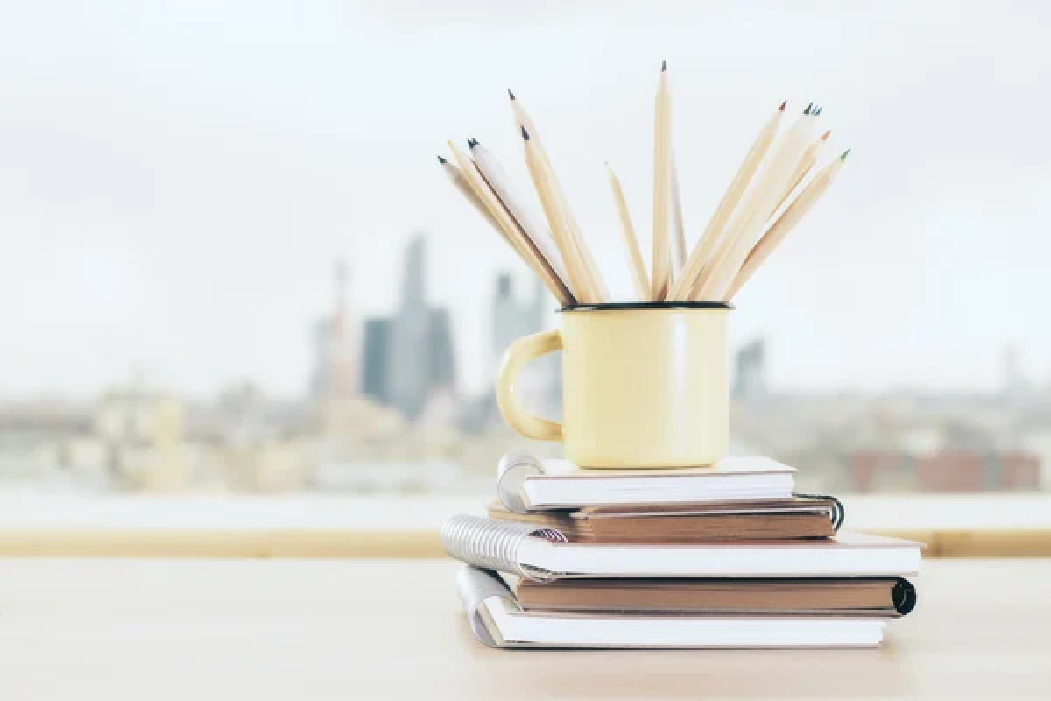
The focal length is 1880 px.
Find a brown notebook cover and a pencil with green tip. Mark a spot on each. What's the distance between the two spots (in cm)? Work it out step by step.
Brown notebook cover: at (726, 594), depth ≈ 85.4 cm
Pencil with green tip: at (787, 223), depth ≈ 92.6 cm
Offset in the image plane ≈ 17.8 cm
Depth offset = 92.6 - 85.4 = 7.2 cm
Distance = √(offset in the image plane² + depth offset²) = √(17.8² + 7.2²) = 19.2 cm
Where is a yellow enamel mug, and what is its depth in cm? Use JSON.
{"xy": [631, 384], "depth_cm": 92.7}
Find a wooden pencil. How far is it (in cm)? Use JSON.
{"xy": [661, 193], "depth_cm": 93.0}
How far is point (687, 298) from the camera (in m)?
0.935
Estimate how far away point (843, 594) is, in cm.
85.7
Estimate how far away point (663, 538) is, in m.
0.860
